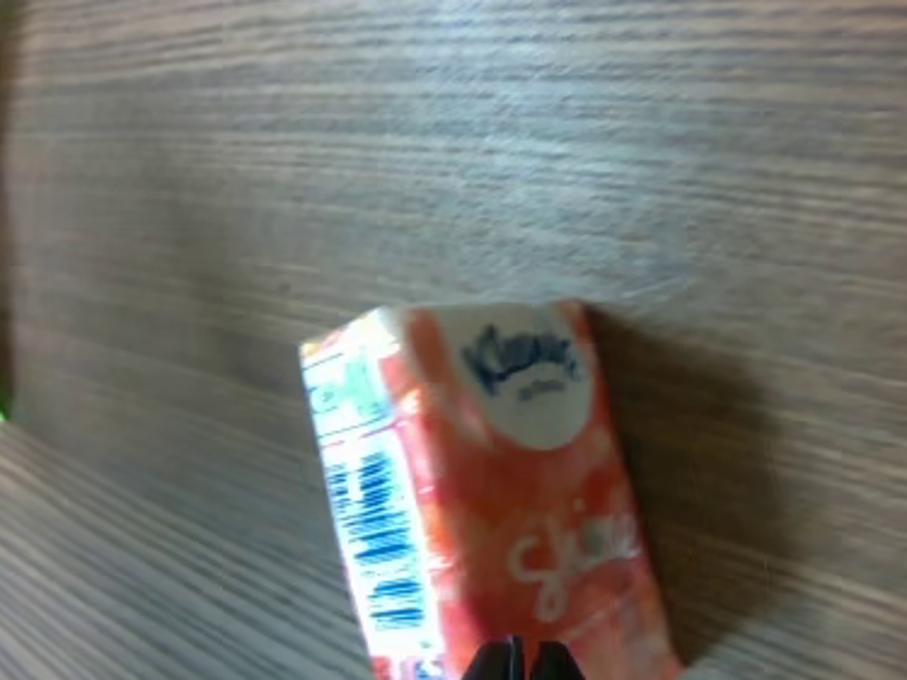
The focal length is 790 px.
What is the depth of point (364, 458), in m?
0.109
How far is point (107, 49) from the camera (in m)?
0.225
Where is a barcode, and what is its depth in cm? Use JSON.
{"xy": [368, 492], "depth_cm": 11.0}
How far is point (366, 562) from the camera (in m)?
0.112
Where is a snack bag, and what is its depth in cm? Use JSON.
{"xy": [487, 516], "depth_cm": 10.9}
